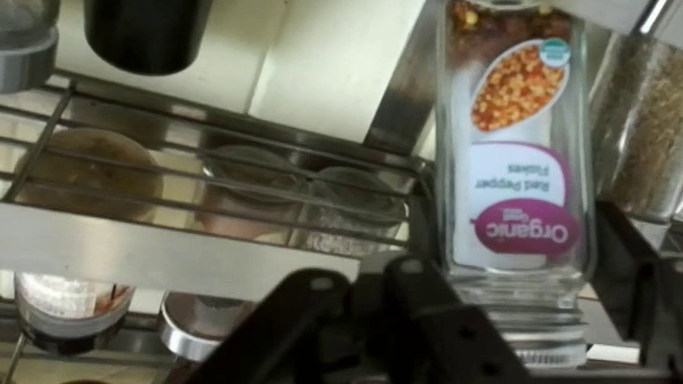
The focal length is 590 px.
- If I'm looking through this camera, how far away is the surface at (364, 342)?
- Approximately 119 millimeters
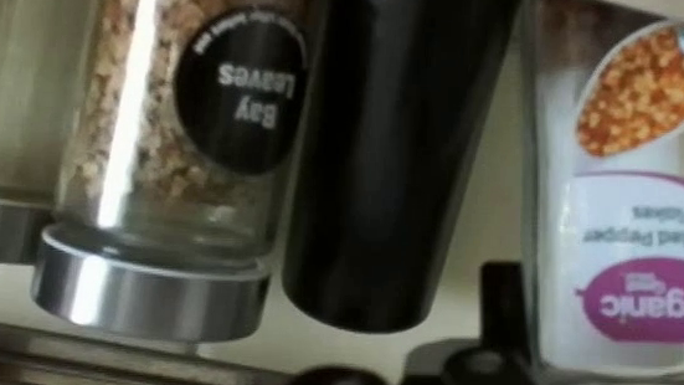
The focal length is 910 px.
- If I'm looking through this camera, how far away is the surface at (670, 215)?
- Approximately 145 millimeters
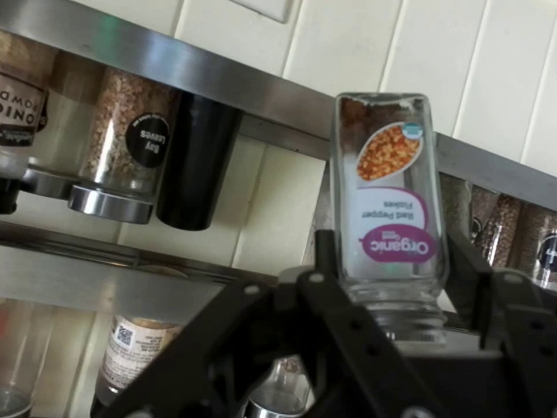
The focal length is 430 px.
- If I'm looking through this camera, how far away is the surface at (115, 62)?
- Approximately 220 millimeters
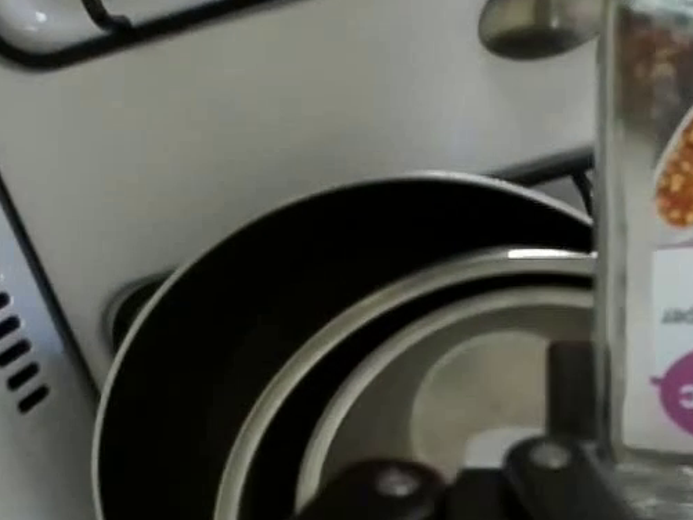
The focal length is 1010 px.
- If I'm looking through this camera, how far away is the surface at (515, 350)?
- Approximately 435 millimeters
